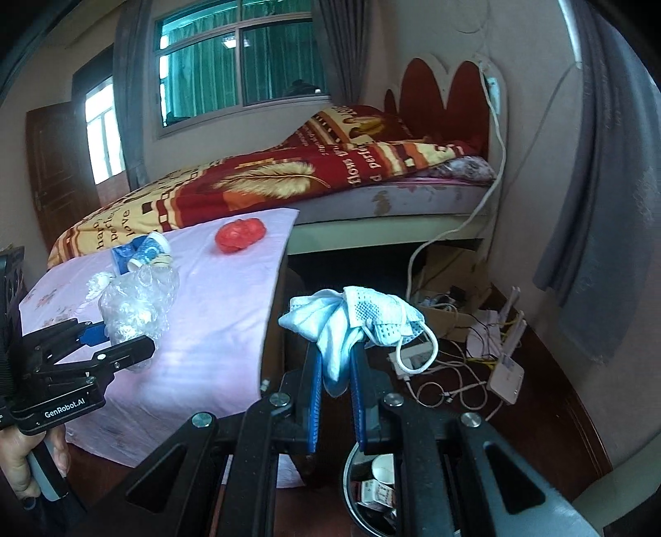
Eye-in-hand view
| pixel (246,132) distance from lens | 171.7 cm |
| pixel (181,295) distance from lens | 33.9 cm |
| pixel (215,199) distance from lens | 62.6 cm |
